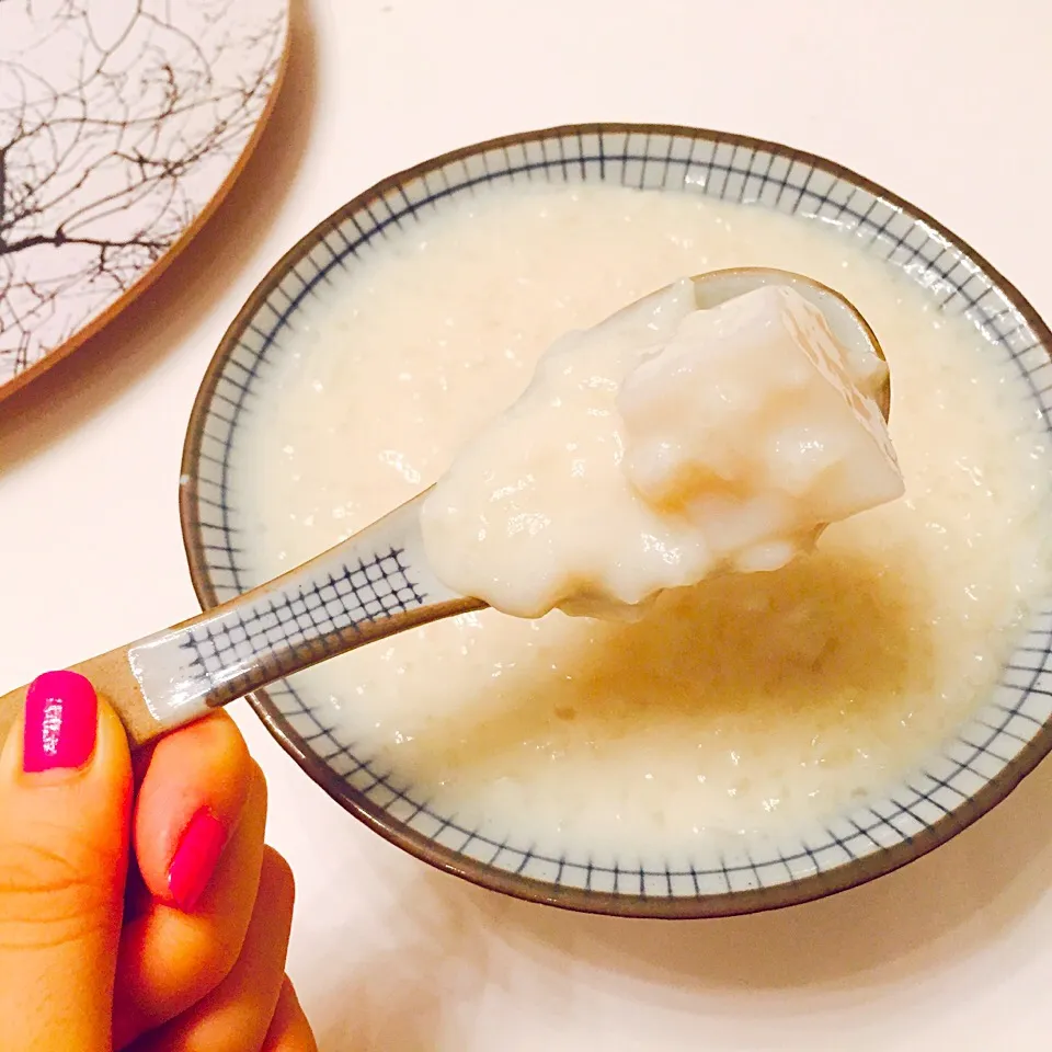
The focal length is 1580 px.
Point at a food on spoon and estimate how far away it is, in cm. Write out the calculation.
Position in the image: (664, 456)
Opposite edges: (427, 548), (884, 370)
Span in the image = √((884 - 427)² + (548 - 370)²) = 490 px
Actual span ≈ 6.2 cm
Distance from the camera = focal length · actual span / span in the image = 1580 · 6.2 / 490 = 20.0 cm
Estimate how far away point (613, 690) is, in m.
0.235
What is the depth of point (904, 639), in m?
0.239
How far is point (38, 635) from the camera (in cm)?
26.1
